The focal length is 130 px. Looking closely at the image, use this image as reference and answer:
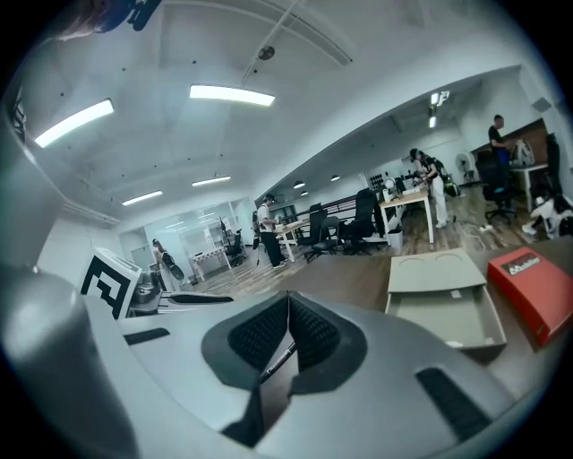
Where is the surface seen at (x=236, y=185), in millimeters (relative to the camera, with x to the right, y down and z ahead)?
(-2059, -1697, 5125)

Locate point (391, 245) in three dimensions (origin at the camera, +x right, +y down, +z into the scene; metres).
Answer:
(1.687, 0.292, 1.877)

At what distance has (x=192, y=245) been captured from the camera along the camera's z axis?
4256 mm

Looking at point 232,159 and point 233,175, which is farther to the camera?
point 233,175

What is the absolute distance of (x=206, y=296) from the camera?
0.570 feet

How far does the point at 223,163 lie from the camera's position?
4.30 meters

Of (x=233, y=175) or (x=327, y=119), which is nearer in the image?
(x=327, y=119)

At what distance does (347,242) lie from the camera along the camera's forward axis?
99.27 inches

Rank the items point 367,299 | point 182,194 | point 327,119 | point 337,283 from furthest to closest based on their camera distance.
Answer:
point 182,194 → point 327,119 → point 337,283 → point 367,299

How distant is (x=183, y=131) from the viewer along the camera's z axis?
2.22 meters

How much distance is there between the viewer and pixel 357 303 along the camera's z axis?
32.2 centimetres

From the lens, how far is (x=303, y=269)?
67.8 centimetres

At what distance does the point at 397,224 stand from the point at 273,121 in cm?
394.9

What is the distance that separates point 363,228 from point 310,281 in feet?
5.71

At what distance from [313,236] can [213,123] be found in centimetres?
339.8

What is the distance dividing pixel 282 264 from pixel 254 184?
3.64 m

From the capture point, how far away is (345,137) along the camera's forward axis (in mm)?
2118
